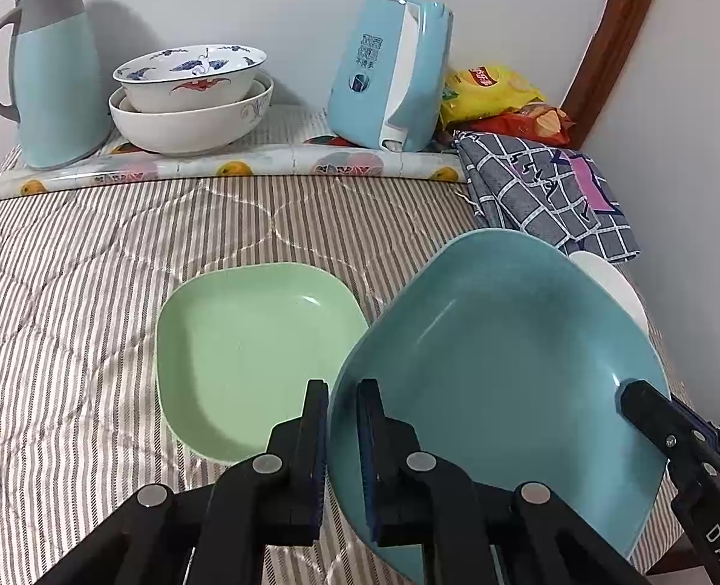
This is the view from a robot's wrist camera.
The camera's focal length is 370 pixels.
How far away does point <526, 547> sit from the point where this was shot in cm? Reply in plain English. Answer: I'd say 5.4 cm.
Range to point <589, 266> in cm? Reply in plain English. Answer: 34.1 cm, roughly.
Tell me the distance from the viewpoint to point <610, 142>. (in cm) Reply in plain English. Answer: I'd say 55.9 cm.
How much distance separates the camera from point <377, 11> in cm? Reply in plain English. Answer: Maybe 33.1 cm.
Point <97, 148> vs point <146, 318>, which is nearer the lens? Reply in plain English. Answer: Pretty sure it's point <146, 318>.
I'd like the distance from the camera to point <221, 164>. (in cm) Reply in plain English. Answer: About 35.0 cm.
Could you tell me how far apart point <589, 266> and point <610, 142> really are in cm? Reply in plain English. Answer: Roughly 42.2 cm.
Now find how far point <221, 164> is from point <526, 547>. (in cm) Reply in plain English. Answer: ~39.0 cm
